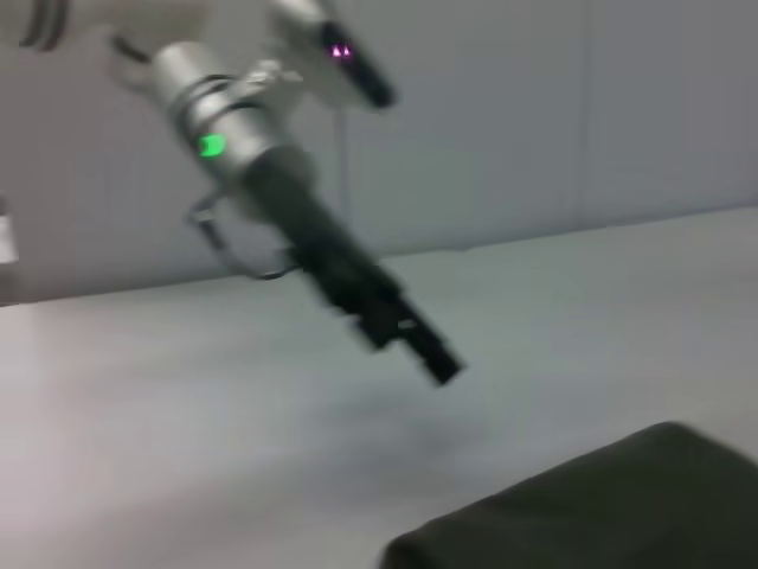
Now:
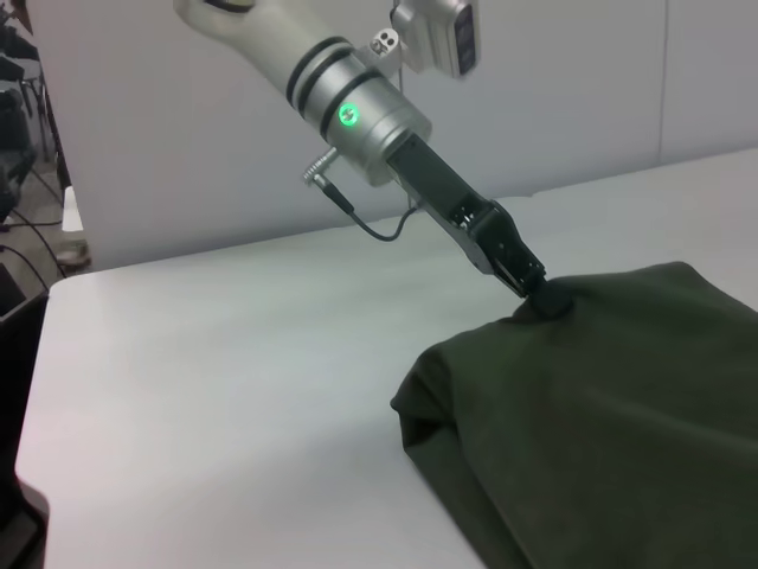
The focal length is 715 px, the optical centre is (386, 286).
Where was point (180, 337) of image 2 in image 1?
[110, 374]
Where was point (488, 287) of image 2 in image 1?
hidden
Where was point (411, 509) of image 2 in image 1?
[343, 545]
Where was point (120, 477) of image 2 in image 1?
[45, 512]
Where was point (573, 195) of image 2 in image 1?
[501, 251]
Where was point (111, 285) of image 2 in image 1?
[38, 320]
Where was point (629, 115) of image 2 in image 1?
[553, 180]
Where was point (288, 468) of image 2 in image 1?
[220, 506]
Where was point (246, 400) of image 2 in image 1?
[178, 438]
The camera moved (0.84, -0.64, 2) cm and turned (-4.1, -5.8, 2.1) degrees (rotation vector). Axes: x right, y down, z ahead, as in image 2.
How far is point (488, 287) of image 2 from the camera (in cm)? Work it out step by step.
Same point in image 1: hidden, so can't triangulate
Depth by eye ≈ 69.0 cm
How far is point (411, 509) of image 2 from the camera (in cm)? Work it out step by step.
Same point in image 1: (343, 545)
Lens distortion: small
Corrected for the turn = (343, 545) rotated by (4.1, 5.8, -2.1) degrees = (424, 488)
Shift in y = 488 − 509 = -21 px
Pixels from centre = 488 − 286 = 202 px
Depth = (focal length × move down − pixels from centre × move ahead) / shift = (715 × (-0.64) − 202 × 2) / (-21) = (-457.6 − 404) / (-21) = -861.6 / (-21) = 41.0 cm
